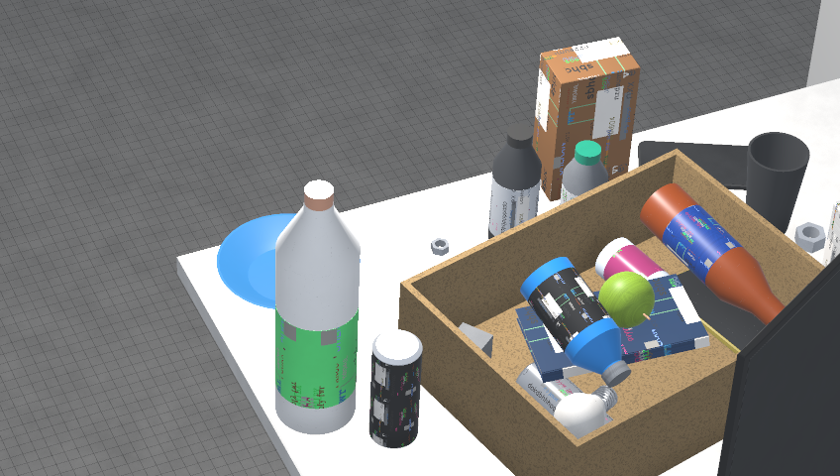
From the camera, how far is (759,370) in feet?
7.577

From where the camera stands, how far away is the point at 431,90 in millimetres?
4315

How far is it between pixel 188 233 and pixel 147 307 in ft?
0.580

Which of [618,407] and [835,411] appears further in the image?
[618,407]

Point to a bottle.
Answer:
(514, 181)

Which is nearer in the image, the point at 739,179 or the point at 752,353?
the point at 752,353

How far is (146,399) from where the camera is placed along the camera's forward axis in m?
3.758

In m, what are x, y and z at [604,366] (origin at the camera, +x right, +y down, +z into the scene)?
(0.195, 0.135, 2.754)

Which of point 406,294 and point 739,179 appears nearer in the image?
point 406,294

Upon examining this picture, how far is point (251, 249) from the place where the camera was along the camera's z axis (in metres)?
3.023

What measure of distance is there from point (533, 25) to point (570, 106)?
1.447 m

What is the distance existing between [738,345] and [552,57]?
42.0 cm

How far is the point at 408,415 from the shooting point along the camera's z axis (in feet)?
9.101

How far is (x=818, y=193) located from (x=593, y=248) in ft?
1.051

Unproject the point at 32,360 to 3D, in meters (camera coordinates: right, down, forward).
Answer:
(-0.566, 0.179, 3.808)

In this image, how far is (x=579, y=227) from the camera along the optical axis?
2.970 m

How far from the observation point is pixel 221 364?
381.7 cm

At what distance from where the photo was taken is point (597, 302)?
2775 millimetres
